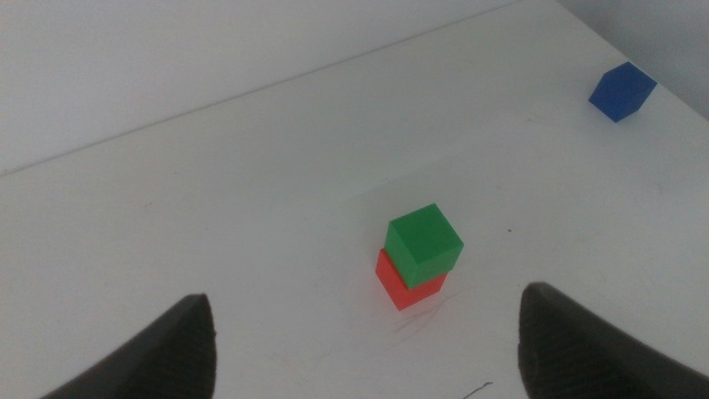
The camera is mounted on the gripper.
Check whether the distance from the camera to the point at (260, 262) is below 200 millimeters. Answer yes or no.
No.
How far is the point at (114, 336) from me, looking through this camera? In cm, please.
49.7
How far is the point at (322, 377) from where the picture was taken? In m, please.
0.478
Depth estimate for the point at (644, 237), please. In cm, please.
57.3
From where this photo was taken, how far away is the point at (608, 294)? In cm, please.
53.2
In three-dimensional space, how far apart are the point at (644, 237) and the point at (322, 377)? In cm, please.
39.1
